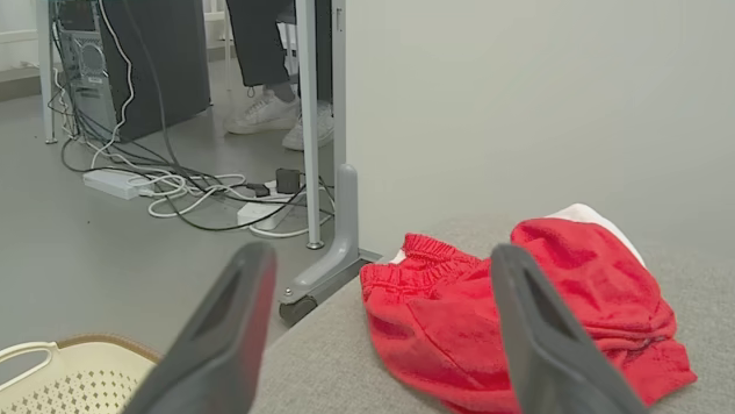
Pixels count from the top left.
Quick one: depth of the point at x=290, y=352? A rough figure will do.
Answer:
Roughly 0.4m from the viewpoint.
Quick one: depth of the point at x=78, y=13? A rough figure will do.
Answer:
Roughly 1.9m from the viewpoint.
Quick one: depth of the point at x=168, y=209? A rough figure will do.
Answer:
Roughly 1.6m from the viewpoint.
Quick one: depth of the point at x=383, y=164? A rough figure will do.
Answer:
Roughly 1.0m from the viewpoint.
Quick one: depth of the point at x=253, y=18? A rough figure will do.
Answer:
Roughly 1.9m from the viewpoint.
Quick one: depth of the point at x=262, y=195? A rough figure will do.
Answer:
Roughly 1.6m from the viewpoint.
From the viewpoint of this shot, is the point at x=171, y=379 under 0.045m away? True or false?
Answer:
false
